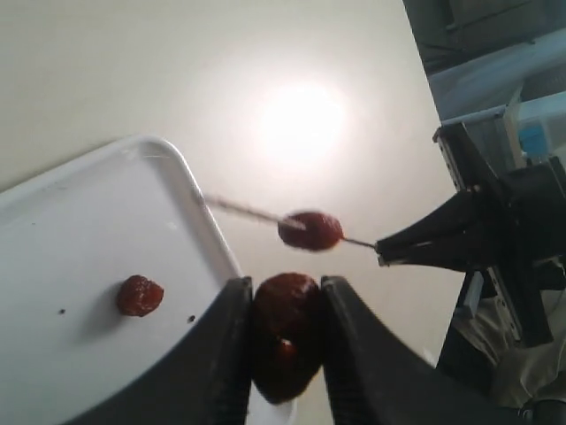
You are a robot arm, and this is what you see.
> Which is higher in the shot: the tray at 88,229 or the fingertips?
The tray at 88,229
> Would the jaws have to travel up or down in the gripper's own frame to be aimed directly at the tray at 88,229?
Down
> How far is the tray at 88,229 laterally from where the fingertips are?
Left by 11.3 cm
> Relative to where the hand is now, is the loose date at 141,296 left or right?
Left
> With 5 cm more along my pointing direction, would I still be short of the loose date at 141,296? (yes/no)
Yes
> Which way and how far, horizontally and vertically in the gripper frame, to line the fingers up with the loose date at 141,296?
Left by 8.3 cm and down by 7.4 cm
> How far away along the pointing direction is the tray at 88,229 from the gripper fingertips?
Around 13.0 cm
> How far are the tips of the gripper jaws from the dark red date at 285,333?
Around 2.1 cm
